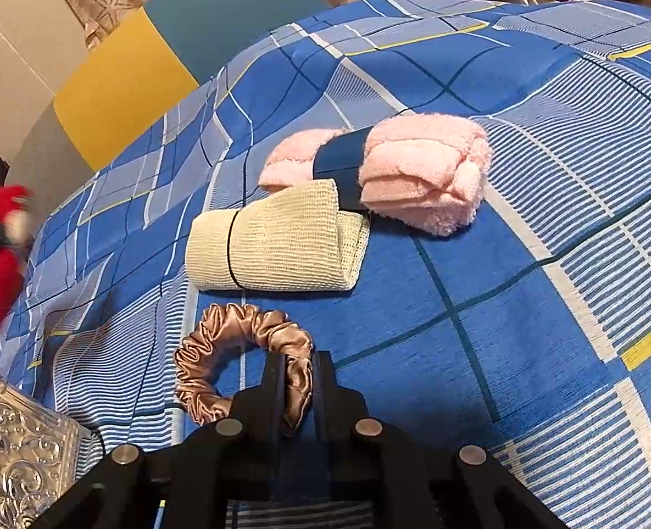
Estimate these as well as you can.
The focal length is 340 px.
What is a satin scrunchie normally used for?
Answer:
It is normally used to tie hair back.
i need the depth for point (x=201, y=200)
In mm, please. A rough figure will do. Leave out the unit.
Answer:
287
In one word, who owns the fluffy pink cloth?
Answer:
Unknown
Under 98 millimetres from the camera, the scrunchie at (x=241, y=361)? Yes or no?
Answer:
No
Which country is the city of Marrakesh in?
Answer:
Morocco
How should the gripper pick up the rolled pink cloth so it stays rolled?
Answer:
Gently, around its middle band.
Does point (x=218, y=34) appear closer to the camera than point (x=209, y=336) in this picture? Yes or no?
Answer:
No
